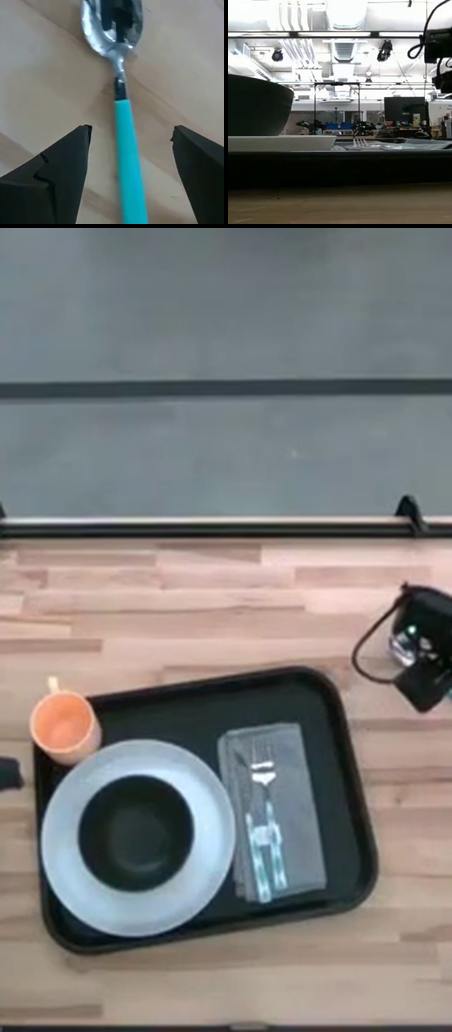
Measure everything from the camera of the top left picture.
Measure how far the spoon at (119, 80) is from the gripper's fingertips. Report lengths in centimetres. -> 5.5 cm in a straight line.
